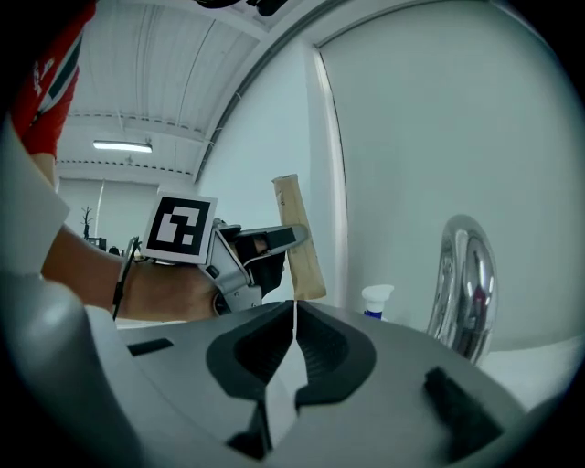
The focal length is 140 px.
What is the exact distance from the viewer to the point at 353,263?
1.365ft

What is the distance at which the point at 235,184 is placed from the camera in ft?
2.67

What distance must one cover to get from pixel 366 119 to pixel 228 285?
2.060 ft

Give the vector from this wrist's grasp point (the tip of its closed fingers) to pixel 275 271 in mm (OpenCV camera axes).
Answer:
(-19, 1, 81)

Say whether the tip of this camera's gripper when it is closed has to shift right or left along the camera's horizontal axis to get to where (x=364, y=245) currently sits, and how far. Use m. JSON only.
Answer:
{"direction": "right", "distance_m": 0.220}

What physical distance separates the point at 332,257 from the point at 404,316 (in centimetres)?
27.5

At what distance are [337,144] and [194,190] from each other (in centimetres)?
401.9

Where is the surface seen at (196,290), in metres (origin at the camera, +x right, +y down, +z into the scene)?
(-0.094, 0.055, 0.110)

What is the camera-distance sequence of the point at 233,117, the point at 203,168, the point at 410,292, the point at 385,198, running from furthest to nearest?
1. the point at 203,168
2. the point at 233,117
3. the point at 385,198
4. the point at 410,292

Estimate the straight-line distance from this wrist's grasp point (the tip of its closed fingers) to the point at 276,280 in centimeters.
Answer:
8.6

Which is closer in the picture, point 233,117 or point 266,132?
point 266,132

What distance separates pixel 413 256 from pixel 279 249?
13.99 inches

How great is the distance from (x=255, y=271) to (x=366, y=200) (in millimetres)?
386

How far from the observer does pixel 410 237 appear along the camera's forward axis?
300 mm

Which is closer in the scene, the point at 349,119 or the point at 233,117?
the point at 349,119

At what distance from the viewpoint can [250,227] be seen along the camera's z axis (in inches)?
23.67

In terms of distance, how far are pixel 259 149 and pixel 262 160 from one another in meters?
0.10

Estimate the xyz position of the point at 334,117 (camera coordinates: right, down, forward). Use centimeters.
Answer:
(17.6, -51.0, 49.2)

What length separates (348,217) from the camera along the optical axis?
0.44 metres

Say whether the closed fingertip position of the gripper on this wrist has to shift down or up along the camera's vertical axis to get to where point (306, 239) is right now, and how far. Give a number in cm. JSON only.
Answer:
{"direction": "up", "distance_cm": 4.4}

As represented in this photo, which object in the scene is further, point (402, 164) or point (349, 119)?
point (349, 119)

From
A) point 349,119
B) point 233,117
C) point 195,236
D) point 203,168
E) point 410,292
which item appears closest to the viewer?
point 195,236

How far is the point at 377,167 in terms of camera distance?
0.37 meters

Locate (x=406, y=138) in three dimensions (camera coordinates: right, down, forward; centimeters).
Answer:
(33.6, -28.4, 29.8)

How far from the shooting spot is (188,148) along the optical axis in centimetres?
210.2

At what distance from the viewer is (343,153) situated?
18.03 inches

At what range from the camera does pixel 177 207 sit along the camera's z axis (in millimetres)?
102
